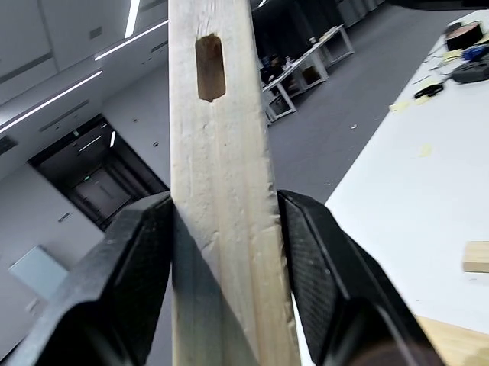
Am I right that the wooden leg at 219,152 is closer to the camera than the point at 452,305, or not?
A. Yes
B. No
A
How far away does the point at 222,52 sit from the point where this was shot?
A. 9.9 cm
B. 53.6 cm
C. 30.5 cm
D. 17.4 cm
A
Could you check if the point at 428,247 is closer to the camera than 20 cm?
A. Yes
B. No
B
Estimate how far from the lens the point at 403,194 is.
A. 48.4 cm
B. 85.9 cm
A
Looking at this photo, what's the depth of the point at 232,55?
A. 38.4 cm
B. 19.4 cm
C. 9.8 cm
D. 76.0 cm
C
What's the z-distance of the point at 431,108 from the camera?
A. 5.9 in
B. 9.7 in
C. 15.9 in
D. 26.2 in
D
